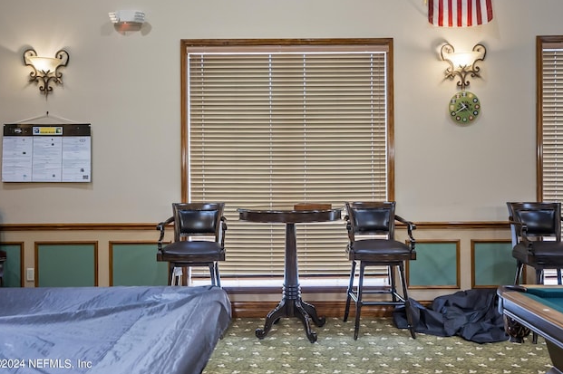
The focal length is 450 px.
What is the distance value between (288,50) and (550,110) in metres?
2.63

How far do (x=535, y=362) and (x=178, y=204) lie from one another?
3.00 meters

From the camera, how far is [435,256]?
13.9 ft

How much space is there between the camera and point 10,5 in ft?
14.2

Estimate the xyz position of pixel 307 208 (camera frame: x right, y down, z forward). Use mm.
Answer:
(208, 172, 3529)

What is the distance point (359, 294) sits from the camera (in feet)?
11.5

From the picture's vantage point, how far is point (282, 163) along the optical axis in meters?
4.40

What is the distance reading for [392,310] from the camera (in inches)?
163

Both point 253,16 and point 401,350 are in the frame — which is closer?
point 401,350

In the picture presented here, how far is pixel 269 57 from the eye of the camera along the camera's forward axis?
440 cm

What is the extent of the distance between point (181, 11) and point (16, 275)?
3.00 metres

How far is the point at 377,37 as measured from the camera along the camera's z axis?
4.31 m

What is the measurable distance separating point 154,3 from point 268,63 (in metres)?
1.25

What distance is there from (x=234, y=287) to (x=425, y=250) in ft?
6.13

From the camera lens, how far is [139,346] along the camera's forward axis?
3.51ft

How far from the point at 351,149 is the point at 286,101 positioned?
80cm

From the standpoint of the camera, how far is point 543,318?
4.63ft

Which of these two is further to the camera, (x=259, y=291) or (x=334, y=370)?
(x=259, y=291)

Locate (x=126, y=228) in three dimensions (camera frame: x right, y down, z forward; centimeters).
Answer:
(-148, 40, 426)

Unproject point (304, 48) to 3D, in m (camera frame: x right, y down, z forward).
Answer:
(0.22, -1.36, 4.37)

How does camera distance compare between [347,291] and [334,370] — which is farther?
[347,291]
